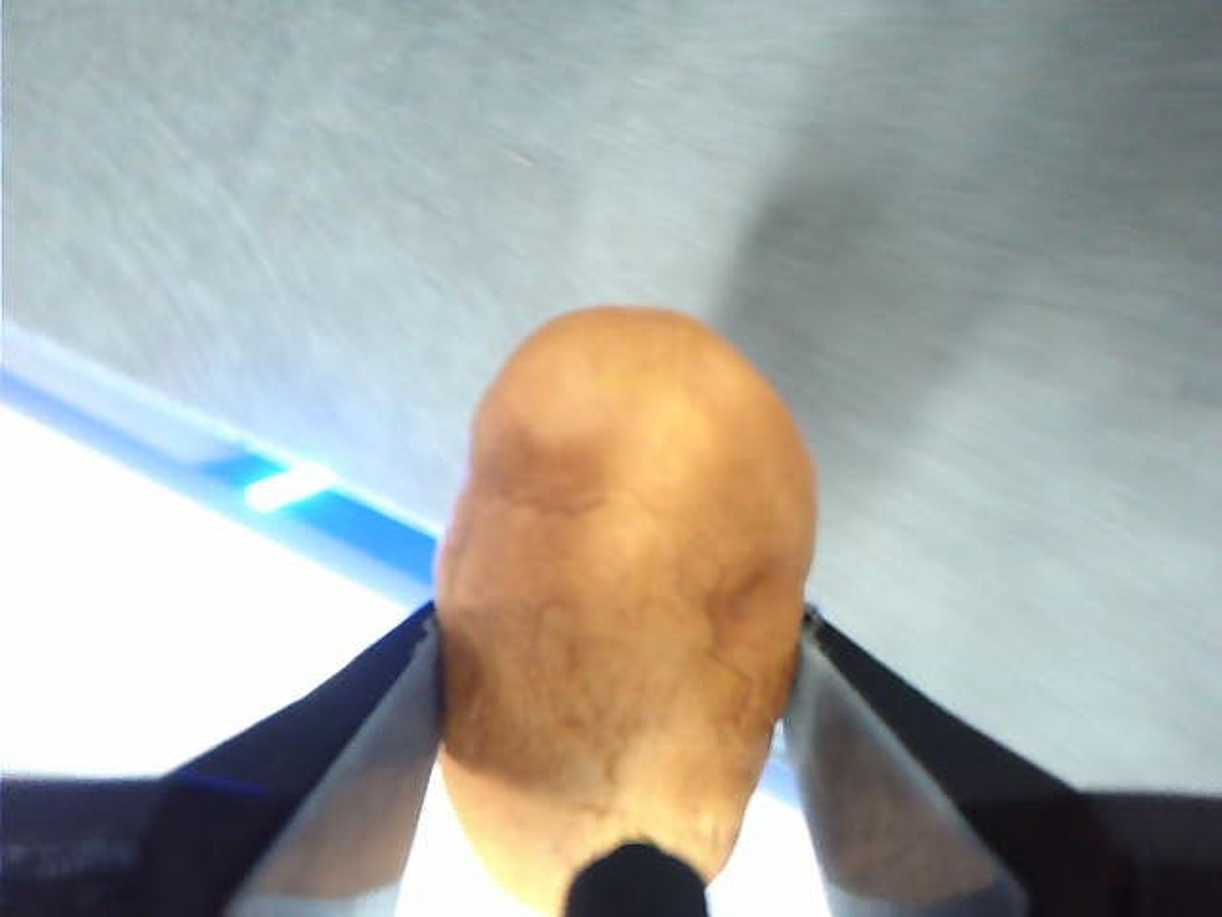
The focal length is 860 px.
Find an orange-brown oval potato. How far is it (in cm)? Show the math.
Pixel: (625, 558)
Endpoints: (438, 585), (795, 640)
Apparent size = √((795 − 438)² + (640 − 585)²) = 361 px
Real size ≈ 5.1 cm
Distance = focal length × real size / apparent size = 860 × 5.1 / 361 = 12.1 cm
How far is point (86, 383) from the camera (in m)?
0.249
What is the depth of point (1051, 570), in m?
0.237
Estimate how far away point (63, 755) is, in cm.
28.2
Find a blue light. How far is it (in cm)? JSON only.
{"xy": [319, 478], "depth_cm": 25.0}
